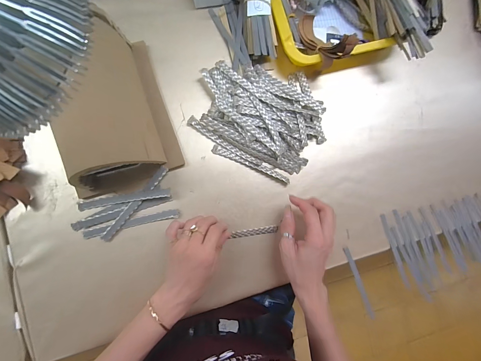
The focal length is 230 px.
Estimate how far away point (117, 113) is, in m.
0.260
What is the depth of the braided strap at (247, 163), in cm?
38.0
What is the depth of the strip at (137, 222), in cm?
34.9
